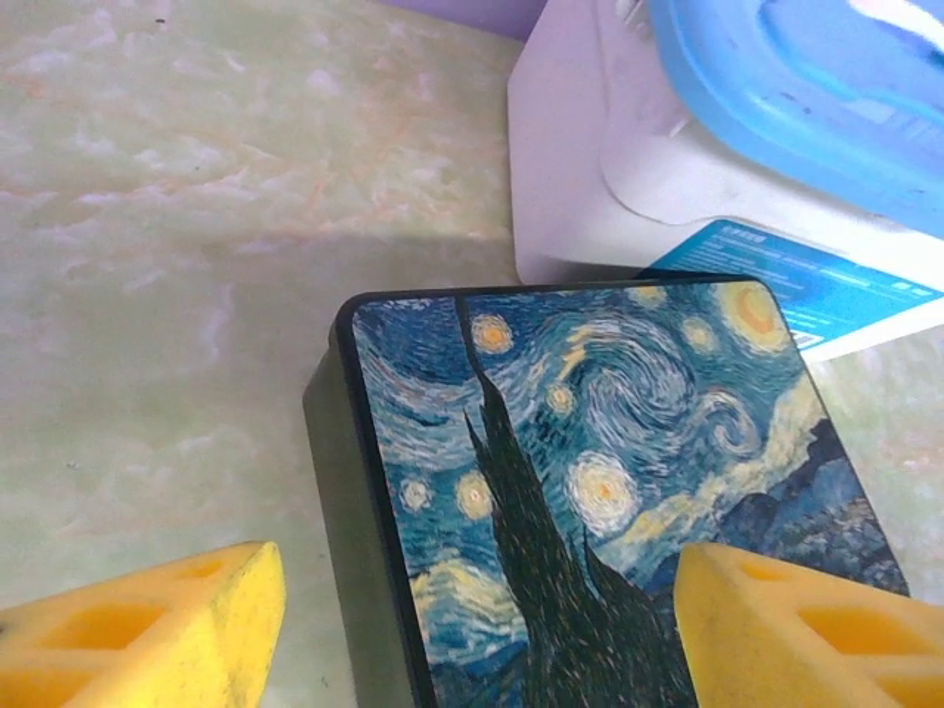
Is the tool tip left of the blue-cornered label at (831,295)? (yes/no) Yes.
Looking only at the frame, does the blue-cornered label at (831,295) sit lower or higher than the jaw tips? Higher.
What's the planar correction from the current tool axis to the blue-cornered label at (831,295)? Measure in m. Right 0.202 m; down 0.060 m.
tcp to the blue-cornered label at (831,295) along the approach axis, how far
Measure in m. 0.241 m.
